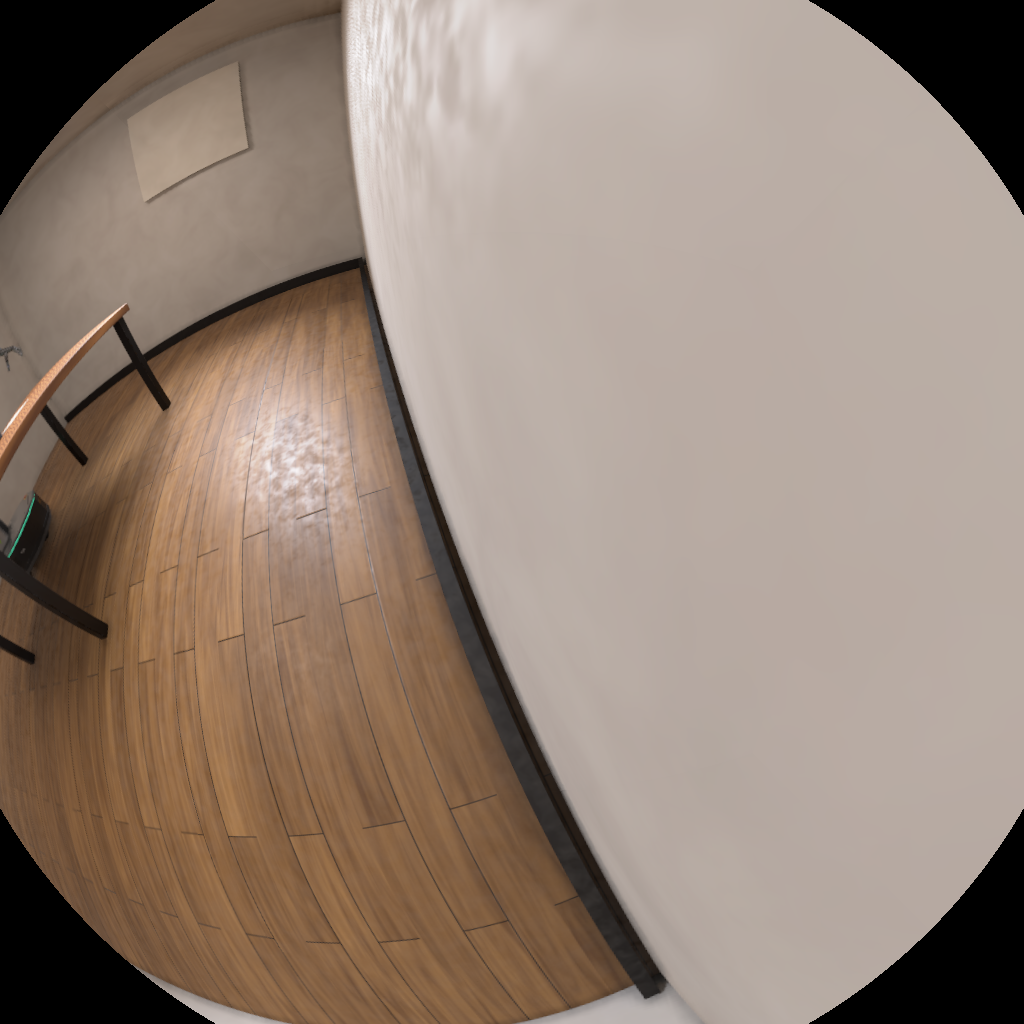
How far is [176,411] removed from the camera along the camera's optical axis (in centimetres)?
137.4

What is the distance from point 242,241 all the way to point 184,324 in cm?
96.7

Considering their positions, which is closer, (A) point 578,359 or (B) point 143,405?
(A) point 578,359

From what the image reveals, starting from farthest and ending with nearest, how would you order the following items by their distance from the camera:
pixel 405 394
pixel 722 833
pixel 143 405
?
pixel 143 405
pixel 405 394
pixel 722 833

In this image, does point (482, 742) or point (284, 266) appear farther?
point (284, 266)

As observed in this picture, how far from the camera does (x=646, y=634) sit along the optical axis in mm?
101

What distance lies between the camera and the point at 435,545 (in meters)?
0.853

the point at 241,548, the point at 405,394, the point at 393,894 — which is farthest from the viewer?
the point at 405,394

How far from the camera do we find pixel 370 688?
0.730m

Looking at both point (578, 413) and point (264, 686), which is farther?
point (264, 686)

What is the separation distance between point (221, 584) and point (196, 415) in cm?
117.9

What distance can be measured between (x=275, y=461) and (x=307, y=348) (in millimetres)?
894

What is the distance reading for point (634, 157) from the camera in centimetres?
4.0

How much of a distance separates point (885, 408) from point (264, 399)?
6.174 ft

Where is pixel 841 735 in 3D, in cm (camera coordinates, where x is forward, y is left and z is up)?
(3.5, -5.9, -4.0)

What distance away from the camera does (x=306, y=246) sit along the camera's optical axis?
210.8cm

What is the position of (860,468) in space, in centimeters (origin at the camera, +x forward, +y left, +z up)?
(3.0, -4.5, 0.6)

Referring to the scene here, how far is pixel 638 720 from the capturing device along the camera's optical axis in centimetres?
12.3

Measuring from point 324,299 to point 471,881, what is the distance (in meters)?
3.120

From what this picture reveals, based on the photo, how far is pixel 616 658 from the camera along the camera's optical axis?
0.129m

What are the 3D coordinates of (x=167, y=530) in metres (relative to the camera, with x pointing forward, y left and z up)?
(0.940, 1.362, -0.073)

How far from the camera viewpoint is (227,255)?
1.770m

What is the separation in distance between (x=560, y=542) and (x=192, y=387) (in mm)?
2561
